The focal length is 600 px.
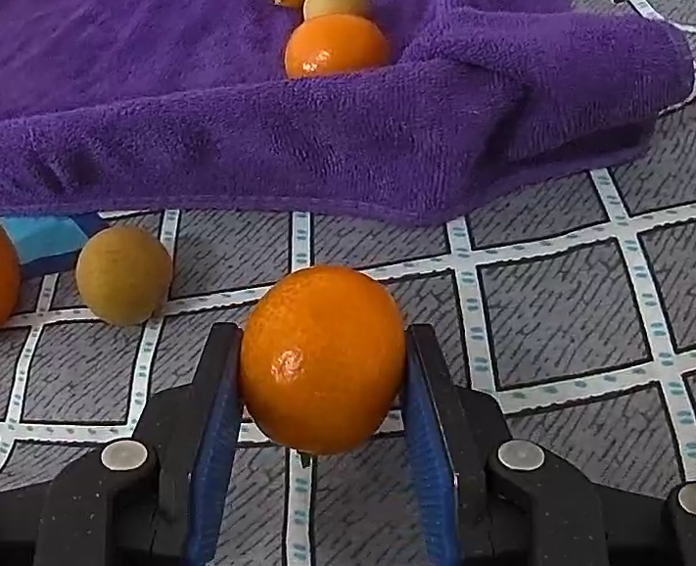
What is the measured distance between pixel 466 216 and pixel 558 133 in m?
0.034

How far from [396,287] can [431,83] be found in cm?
5.1

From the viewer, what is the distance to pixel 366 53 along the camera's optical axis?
168 millimetres

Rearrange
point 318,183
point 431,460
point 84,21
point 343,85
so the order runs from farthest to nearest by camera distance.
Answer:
point 84,21 → point 318,183 → point 343,85 → point 431,460

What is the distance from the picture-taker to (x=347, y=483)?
12.8cm

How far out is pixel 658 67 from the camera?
12.4 cm

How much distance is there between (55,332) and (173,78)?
0.356 ft

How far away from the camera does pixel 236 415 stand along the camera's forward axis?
102 mm

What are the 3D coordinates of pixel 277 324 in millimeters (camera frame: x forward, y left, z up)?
(106, 12, -7)

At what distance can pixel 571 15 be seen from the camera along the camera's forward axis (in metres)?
0.134

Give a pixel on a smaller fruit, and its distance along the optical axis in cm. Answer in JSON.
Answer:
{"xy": [121, 276], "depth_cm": 15.0}

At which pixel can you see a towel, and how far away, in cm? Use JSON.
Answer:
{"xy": [155, 70], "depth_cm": 22.2}

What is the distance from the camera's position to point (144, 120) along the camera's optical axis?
0.158m

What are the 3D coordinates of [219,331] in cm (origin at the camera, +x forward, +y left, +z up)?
(11.3, 2.4, -0.9)

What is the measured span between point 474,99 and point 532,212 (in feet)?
0.119

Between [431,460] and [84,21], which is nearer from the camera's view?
[431,460]

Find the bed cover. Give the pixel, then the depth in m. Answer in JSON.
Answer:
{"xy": [654, 382], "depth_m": 0.122}

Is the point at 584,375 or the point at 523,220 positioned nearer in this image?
the point at 584,375

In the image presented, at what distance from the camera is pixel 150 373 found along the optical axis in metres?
0.152

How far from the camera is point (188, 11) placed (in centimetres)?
24.3
